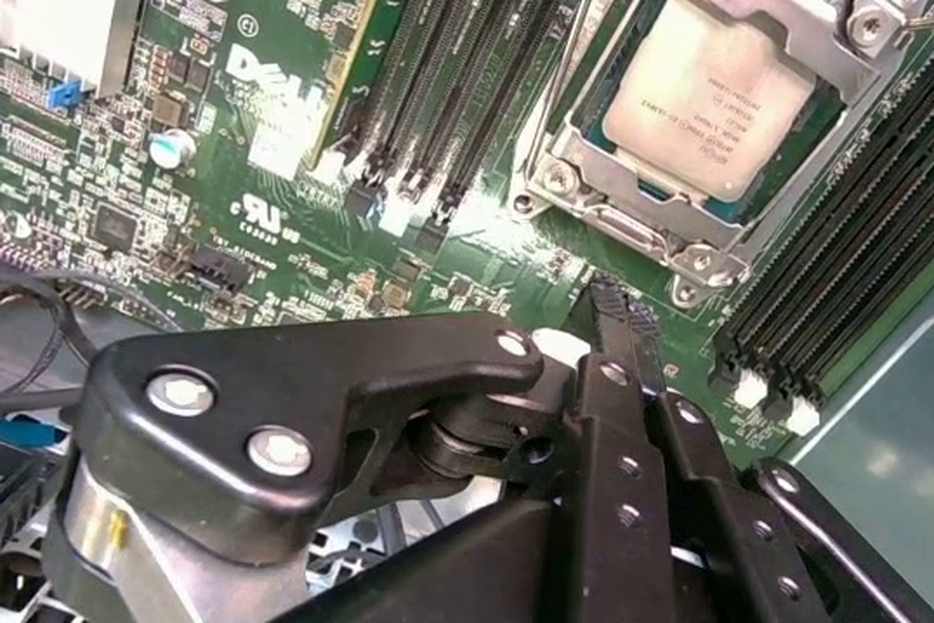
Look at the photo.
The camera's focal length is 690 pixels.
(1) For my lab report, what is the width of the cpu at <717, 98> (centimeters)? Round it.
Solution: 4 centimetres.
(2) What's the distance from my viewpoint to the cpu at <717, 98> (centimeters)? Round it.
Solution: 17 centimetres.
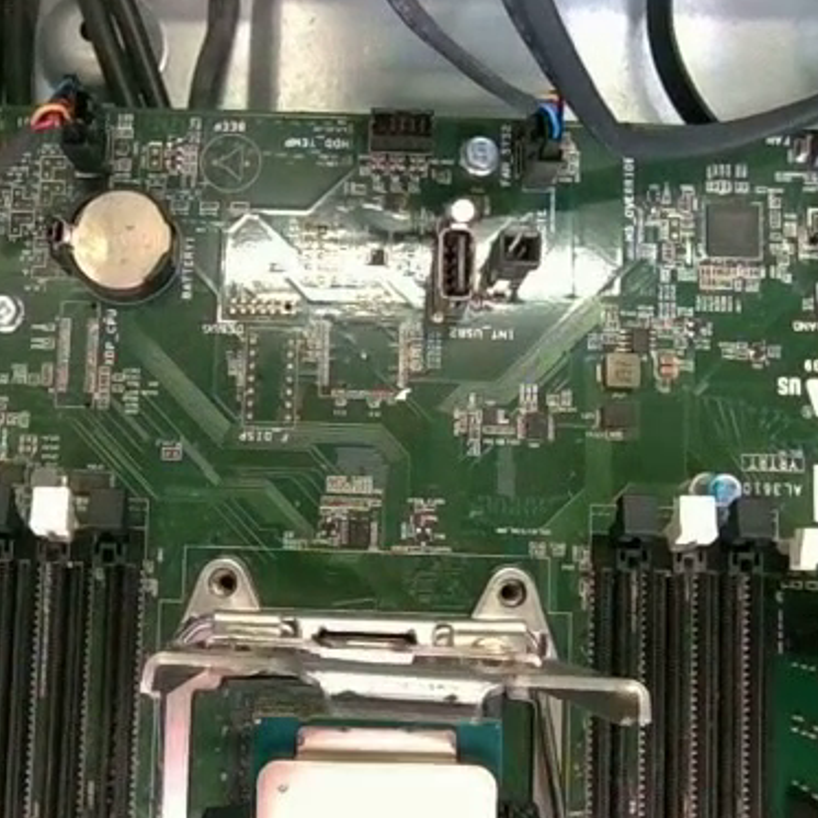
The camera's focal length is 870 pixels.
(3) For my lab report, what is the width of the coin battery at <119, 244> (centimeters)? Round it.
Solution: 2 centimetres.
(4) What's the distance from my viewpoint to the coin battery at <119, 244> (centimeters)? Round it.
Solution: 17 centimetres.
